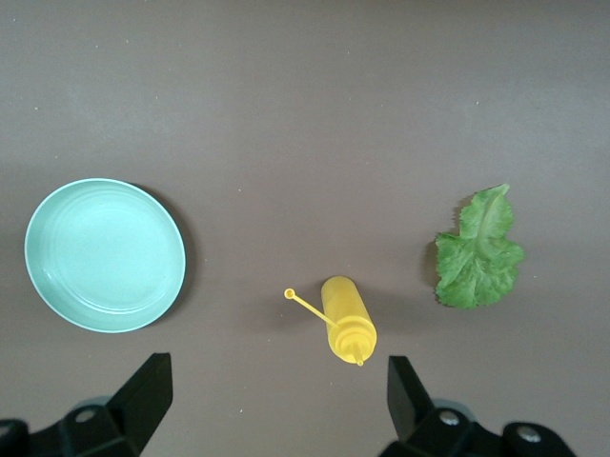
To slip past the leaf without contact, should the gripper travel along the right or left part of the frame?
left

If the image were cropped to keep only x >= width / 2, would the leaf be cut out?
no

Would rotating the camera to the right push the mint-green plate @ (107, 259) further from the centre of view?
yes

